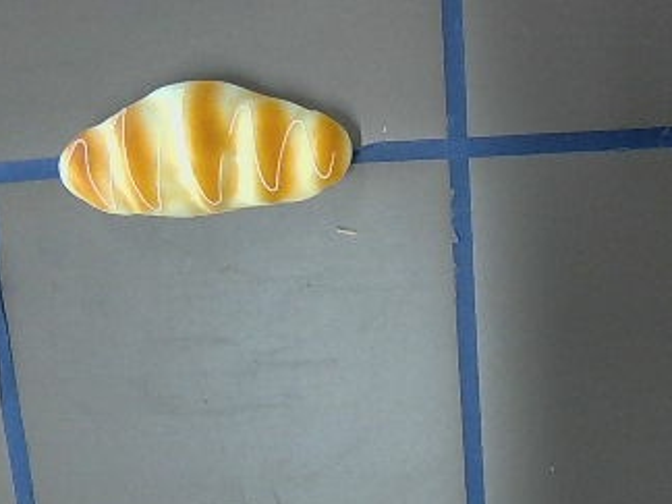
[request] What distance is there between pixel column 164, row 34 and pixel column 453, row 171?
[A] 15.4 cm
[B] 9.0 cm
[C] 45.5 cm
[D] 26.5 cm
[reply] A
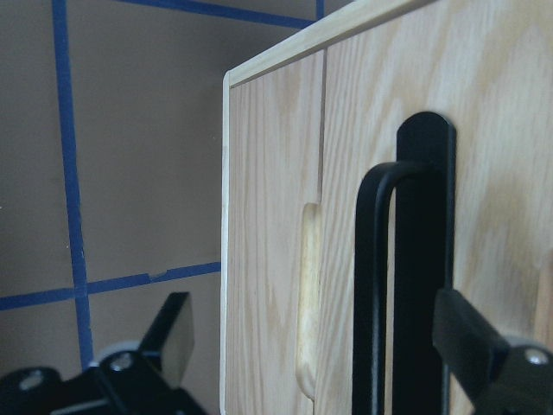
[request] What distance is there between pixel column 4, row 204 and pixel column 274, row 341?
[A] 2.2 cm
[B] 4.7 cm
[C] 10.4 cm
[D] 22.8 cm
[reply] D
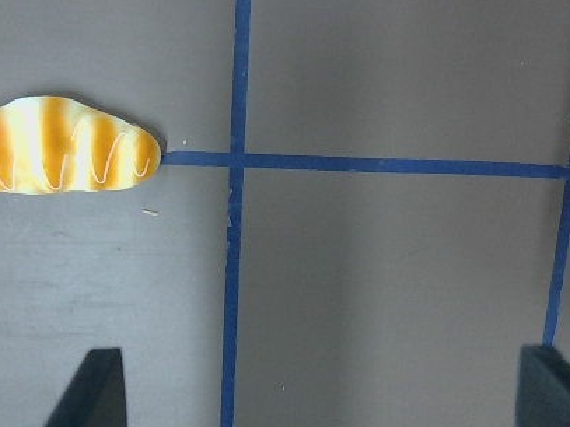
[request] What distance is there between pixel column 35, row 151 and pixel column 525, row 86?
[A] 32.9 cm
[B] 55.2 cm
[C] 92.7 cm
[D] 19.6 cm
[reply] A
